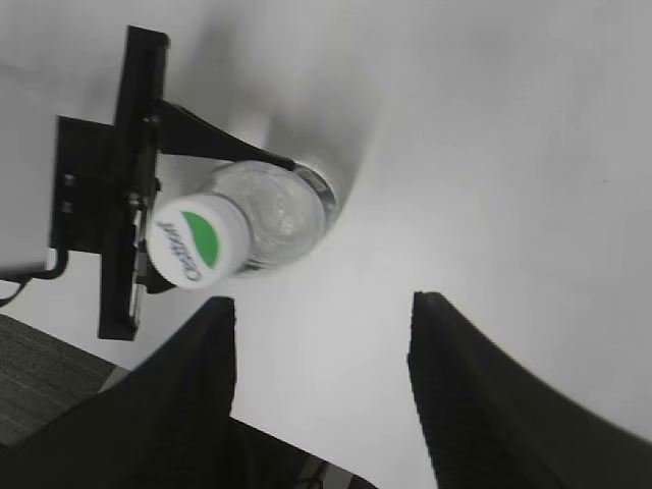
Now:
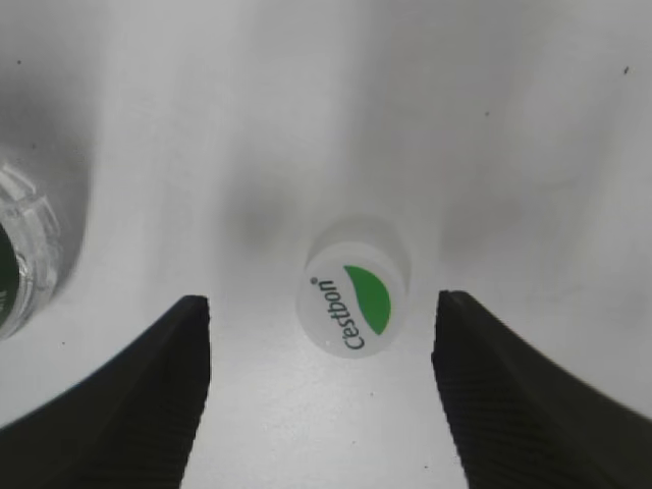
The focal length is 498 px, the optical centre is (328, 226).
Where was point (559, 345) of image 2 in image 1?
[550, 288]
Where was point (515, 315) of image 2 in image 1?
[534, 270]
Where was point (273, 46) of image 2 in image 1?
[461, 132]
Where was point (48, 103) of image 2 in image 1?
[355, 132]
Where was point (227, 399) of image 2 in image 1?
[393, 279]
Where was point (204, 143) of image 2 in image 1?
[418, 165]
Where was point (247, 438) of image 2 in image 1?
[396, 299]
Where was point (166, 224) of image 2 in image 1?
[390, 195]
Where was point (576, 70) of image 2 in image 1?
[586, 173]
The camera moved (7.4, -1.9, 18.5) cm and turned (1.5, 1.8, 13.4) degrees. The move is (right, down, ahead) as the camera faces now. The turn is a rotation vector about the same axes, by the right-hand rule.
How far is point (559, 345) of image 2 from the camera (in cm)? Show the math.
Match in image 1: (550, 288)
Lens distortion: small
Corrected for the turn = (550, 288) rotated by (-1.5, -1.8, -13.4) degrees = (542, 249)
Disparity in y = 249 - 345 = -96 px
Pixels from centre = 249 - 226 = 23 px
Depth = (focal length * move down - pixels from centre * move ahead) / disparity = (498 * (-1.9) - 23 * 18.5) / (-96) = (-946.2 - 425.5) / (-96) = -1371.7 / (-96) = 14.3 cm
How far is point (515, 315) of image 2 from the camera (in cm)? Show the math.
Match in image 1: (534, 270)
Lens distortion: small
Corrected for the turn = (534, 270) rotated by (-1.5, -1.8, -13.4) degrees = (522, 236)
Disparity in y = 236 - 315 = -79 px
Pixels from centre = 236 - 226 = 10 px
Depth = (focal length * move down - pixels from centre * move ahead) / disparity = (498 * (-1.9) - 10 * 18.5) / (-79) = (-946.2 - 185) / (-79) = -1131.2 / (-79) = 14.3 cm
